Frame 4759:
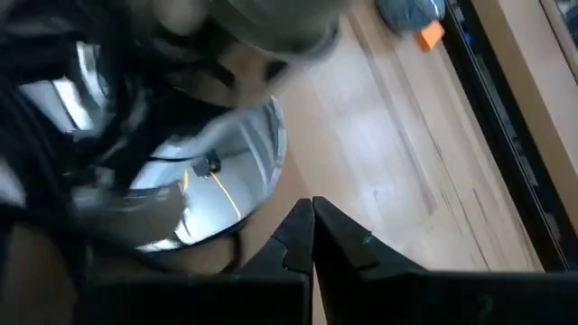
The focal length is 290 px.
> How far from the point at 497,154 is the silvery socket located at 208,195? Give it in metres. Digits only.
0.374
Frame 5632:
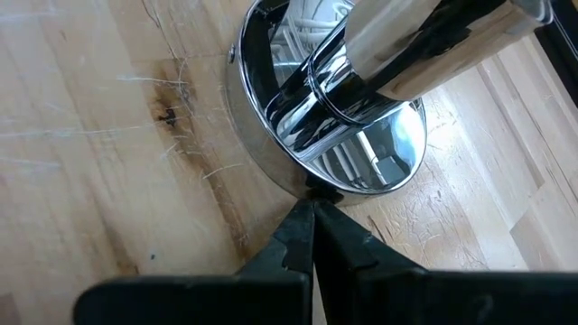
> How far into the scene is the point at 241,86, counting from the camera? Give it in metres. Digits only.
0.103
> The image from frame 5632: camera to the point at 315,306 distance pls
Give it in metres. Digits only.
0.102
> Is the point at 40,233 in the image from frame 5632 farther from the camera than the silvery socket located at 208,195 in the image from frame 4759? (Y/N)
N
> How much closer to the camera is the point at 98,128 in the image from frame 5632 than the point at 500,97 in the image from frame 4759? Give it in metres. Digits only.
0.276
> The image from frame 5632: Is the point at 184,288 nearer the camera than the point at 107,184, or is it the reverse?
point at 184,288
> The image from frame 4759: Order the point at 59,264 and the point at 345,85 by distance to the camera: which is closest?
point at 59,264
